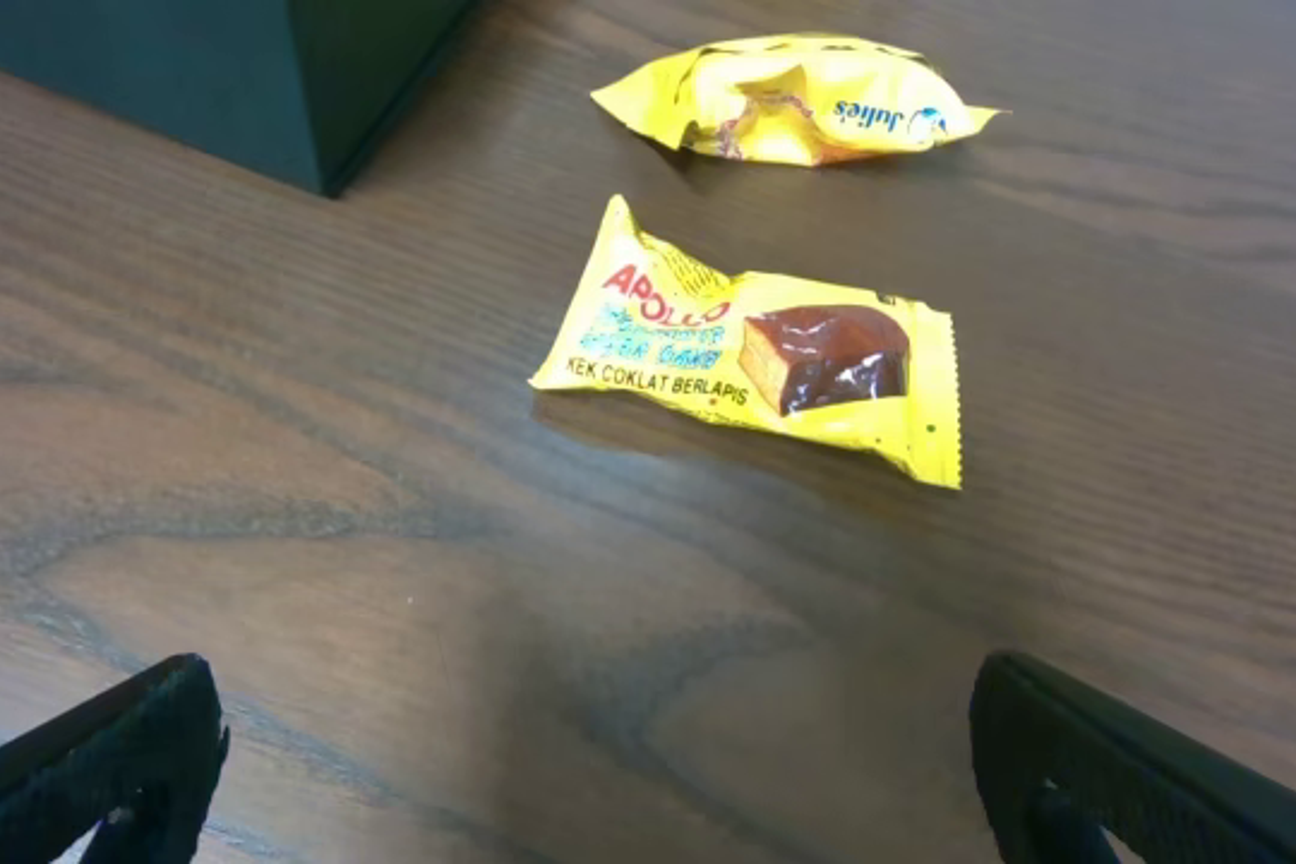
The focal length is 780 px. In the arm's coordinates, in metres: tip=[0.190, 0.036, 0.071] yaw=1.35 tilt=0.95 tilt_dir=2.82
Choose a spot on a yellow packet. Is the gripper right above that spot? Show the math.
Yellow packet: pixel (800, 358)
Spot straight below the gripper: (531, 779)
Gap right in the image ≈ 0.061 m
Gap up in the image ≈ 0.096 m
Image right, in the arm's axes = (cos(yaw), sin(yaw)) = (cos(1.35), sin(1.35)) = (0.219, 0.976)
Image up, in the arm's axes = (-sin(yaw), cos(yaw)) = (-0.976, 0.219)
Move = gap right · image right + gap up · image up = 0.061 · (0.219, 0.976) + 0.096 · (-0.976, 0.219) = (-0.080, 0.081) m
Target = tip + move = (0.190, 0.036) + (-0.080, 0.081) = (0.110, 0.117) m
Distance to move = √((-0.080)² + 0.081²) = 0.114 m
Lined up (within 0.02 m)? 0.114 ≥ 0.02, so no
